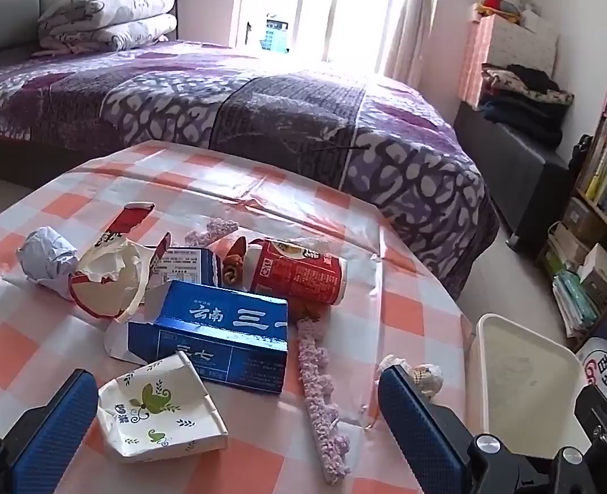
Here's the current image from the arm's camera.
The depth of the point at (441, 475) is 6.8cm.
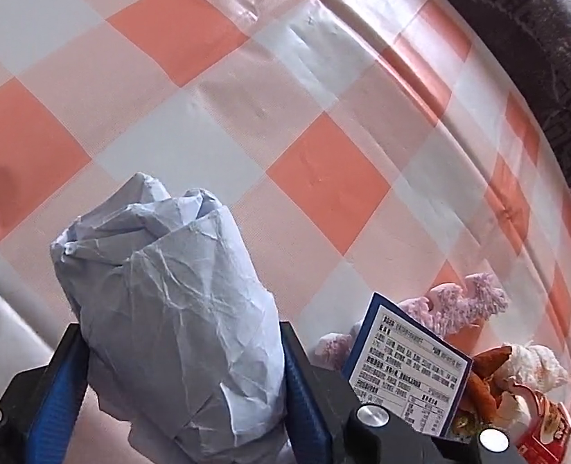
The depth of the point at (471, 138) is 27.9cm.
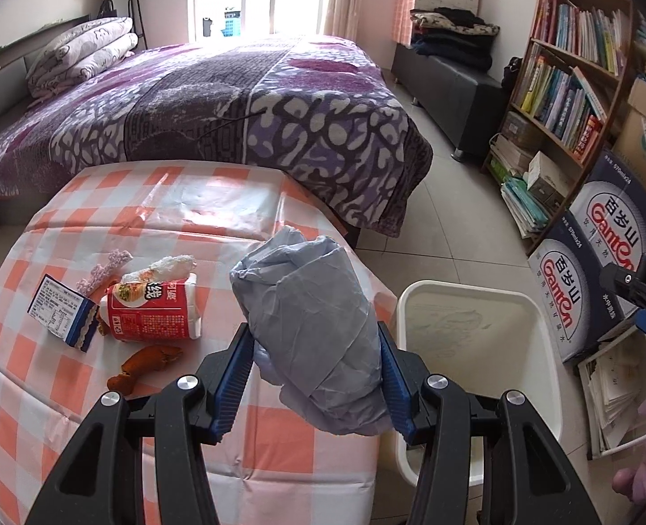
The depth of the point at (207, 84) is 43.1cm.
